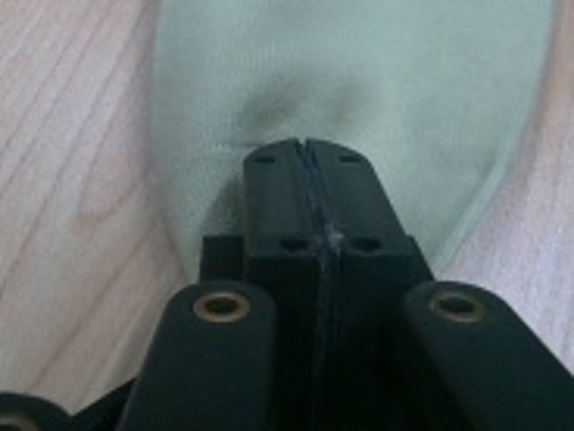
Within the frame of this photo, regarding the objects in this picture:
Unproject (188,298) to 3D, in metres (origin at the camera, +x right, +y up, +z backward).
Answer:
(-0.010, -0.008, -0.070)

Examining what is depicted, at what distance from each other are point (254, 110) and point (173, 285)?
30 mm

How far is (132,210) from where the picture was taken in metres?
0.112

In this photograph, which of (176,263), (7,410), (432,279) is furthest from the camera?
(176,263)

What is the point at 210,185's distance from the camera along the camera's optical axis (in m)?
0.099

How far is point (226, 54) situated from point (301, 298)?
0.156 ft

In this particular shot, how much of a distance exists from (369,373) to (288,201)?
0.023 m

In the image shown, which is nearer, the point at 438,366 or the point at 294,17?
the point at 438,366

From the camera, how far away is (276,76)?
0.106 meters

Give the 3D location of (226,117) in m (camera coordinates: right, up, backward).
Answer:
(-0.009, 0.015, -0.103)

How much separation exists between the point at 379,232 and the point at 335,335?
13mm

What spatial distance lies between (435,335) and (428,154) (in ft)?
0.150

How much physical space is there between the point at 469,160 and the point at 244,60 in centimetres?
3.9

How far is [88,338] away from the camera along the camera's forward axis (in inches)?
4.07

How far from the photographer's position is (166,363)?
6.2cm

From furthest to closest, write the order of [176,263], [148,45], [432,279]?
[148,45] → [176,263] → [432,279]

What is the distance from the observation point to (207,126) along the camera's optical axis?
0.102 meters

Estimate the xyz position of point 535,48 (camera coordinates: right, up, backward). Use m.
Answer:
(0.045, 0.031, -0.126)

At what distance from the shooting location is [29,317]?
0.340 ft

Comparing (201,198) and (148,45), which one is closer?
(201,198)

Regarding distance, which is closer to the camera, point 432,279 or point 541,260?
point 432,279

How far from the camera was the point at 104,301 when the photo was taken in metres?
0.106

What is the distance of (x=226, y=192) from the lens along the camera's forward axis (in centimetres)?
9.9
